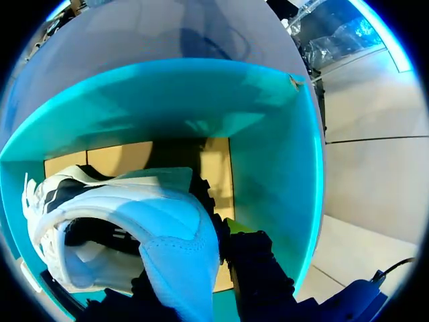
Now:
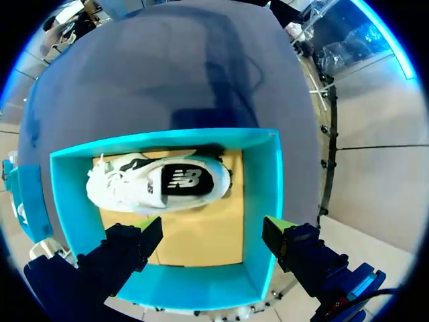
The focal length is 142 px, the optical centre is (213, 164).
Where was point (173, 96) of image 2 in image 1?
hidden
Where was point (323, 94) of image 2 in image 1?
hidden
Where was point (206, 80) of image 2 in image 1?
[177, 49]
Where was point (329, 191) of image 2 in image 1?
hidden
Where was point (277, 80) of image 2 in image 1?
[270, 54]
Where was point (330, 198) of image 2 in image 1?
hidden
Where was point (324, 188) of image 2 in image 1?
hidden
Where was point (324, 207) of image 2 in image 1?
hidden
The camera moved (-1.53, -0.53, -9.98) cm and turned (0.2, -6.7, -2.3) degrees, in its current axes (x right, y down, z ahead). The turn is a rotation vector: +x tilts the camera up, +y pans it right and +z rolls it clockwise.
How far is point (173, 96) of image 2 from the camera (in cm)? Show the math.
In image 1: hidden, so can't triangulate
Depth by eye: about 27.5 cm
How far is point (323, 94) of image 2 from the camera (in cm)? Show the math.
In image 1: hidden, so can't triangulate
Depth by eye: about 113.7 cm
